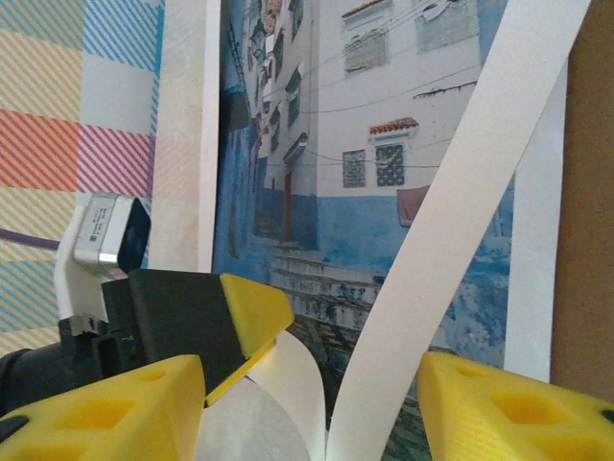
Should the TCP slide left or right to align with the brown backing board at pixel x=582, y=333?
Right.
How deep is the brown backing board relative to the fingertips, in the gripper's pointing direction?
30 millimeters.
